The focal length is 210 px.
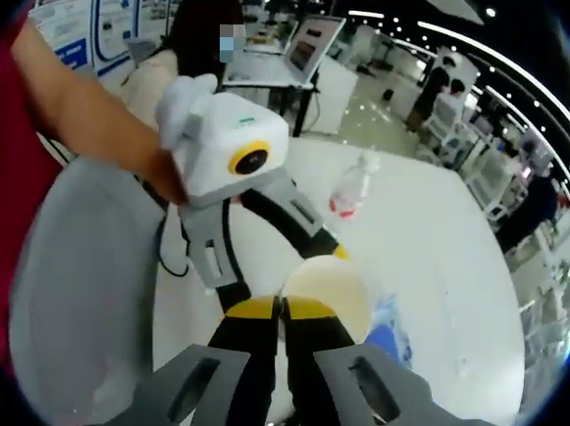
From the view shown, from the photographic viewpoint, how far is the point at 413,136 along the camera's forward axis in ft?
9.362

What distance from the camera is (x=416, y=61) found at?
2763 millimetres

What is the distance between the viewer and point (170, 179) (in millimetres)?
169

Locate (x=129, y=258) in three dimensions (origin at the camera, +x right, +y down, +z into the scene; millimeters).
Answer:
(-234, 71, 247)

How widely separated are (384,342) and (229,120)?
0.369 m

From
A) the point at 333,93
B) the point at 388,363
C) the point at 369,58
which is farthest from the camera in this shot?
the point at 369,58

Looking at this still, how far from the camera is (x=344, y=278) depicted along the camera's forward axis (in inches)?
5.75

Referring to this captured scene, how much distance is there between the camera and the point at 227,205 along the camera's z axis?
15.1cm

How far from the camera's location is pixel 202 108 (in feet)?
0.328

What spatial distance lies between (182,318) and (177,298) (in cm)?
3.3

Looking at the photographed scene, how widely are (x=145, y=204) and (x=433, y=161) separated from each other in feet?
10.121

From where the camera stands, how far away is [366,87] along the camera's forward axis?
3915 millimetres

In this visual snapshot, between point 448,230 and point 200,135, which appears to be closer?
point 200,135

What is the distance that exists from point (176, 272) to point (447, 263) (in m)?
0.615

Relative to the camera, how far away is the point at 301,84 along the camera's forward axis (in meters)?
0.519

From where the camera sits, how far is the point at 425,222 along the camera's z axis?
489 mm

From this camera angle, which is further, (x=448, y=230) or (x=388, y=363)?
(x=448, y=230)

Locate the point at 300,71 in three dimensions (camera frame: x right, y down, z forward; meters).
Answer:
(0.052, -0.441, 0.538)

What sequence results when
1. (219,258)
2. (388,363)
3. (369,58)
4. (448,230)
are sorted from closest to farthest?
(388,363), (219,258), (448,230), (369,58)

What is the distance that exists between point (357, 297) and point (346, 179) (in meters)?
0.207

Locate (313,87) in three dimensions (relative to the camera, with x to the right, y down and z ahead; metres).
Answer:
(0.093, -0.399, 0.573)

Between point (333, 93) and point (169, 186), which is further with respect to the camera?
point (333, 93)

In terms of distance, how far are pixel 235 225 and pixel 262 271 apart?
9.7 cm
